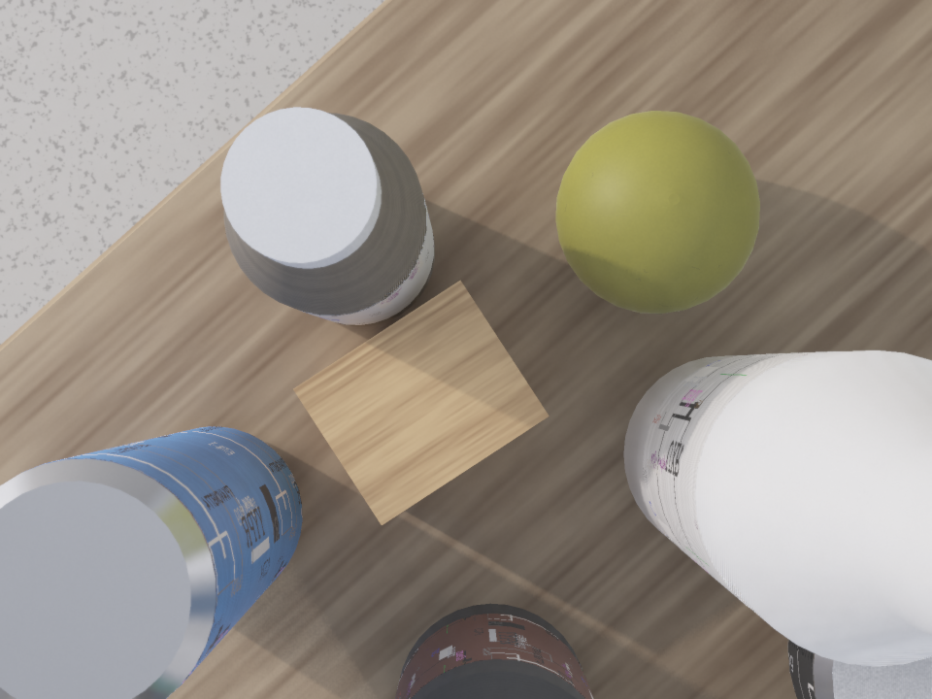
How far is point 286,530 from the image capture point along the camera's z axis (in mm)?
331

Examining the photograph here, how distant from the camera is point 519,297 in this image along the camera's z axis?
1.209ft

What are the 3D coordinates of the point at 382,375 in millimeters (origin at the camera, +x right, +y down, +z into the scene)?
(-22, 7, 319)

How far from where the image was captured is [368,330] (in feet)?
1.209

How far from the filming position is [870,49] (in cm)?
37.0

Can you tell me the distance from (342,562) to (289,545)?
3.1cm

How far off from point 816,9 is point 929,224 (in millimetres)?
74

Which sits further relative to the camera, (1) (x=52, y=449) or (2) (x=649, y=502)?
(1) (x=52, y=449)

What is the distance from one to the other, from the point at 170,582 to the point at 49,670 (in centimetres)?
2.9

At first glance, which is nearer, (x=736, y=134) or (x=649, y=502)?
(x=649, y=502)

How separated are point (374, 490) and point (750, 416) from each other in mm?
121

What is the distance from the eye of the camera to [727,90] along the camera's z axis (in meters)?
0.369

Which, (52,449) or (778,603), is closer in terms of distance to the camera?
(778,603)

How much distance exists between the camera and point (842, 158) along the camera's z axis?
0.369 meters

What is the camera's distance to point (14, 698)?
0.234m

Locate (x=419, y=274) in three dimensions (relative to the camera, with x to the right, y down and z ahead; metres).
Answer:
(-0.012, -0.020, 0.316)

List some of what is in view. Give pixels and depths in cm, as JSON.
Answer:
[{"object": "block", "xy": [420, 402], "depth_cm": 31.9}, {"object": "bottle", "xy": [327, 216], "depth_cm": 23.2}]

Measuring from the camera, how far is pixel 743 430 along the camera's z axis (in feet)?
0.751
